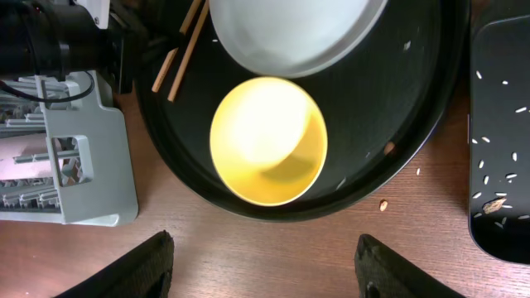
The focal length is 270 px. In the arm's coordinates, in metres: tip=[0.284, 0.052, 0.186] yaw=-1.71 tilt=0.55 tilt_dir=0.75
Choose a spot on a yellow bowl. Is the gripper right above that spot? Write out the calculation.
Yellow bowl: at (267, 141)
Going straight down, the gripper lands at: (346, 167)
Gap right in the picture ≈ -0.079 m
Gap up in the picture ≈ 0.024 m
Picture right, in the arm's axes = (cos(yaw), sin(yaw)) = (cos(-1.71), sin(-1.71)) = (-0.139, -0.990)
Picture up, in the arm's axes = (-sin(yaw), cos(yaw)) = (0.990, -0.139)
Move = gap right × picture right + gap up × picture up = -0.079 × (-0.139, -0.990) + 0.024 × (0.990, -0.139) = (0.035, 0.075) m
New position = tip + move = (0.284, 0.052) + (0.035, 0.075) = (0.319, 0.127) m
Distance to move = √(0.035² + 0.075²) = 0.083 m
Lined up (within 0.02 m)? 0.083 ≥ 0.02, so no
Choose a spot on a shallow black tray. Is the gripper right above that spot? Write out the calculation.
Shallow black tray: at (501, 124)
Going straight down, the gripper lands at: (346, 167)
Gap right in the picture ≈ 0.118 m
Gap up in the picture ≈ 0.044 m
Picture right, in the arm's axes = (cos(yaw), sin(yaw)) = (cos(-1.71), sin(-1.71)) = (-0.139, -0.990)
Picture up, in the arm's axes = (-sin(yaw), cos(yaw)) = (0.990, -0.139)
Move = gap right × picture right + gap up × picture up = 0.118 × (-0.139, -0.990) + 0.044 × (0.990, -0.139) = (0.027, -0.123) m
New position = tip + move = (0.284, 0.052) + (0.027, -0.123) = (0.311, -0.071) m
Distance to move = √(0.027² + (-0.123)²) = 0.126 m
Lined up (within 0.02 m)? 0.126 ≥ 0.02, so no
